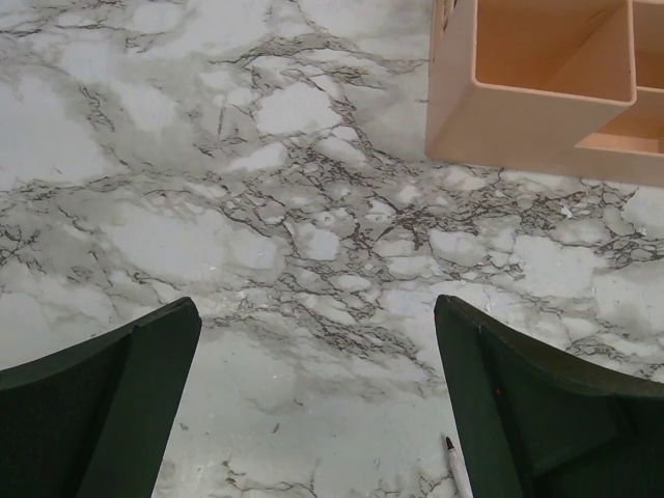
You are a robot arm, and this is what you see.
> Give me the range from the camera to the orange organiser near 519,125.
22.9 cm
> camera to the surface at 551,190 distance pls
28.4 cm
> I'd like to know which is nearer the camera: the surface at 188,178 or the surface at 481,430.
the surface at 481,430
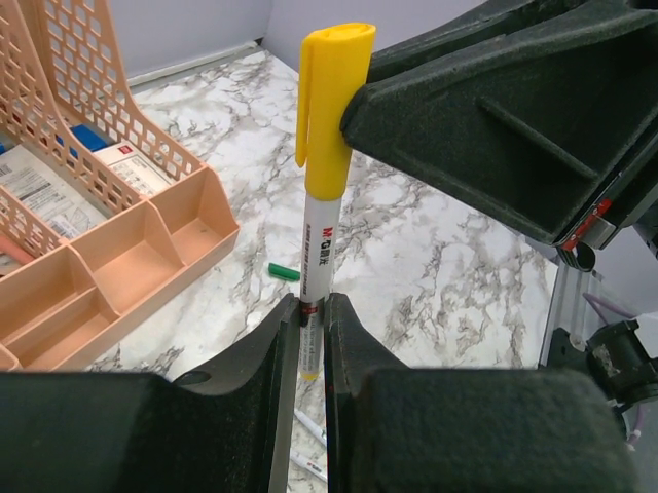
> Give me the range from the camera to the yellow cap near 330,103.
8.6 cm
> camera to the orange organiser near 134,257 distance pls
40.7 cm
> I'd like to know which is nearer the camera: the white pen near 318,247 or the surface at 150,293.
the white pen near 318,247
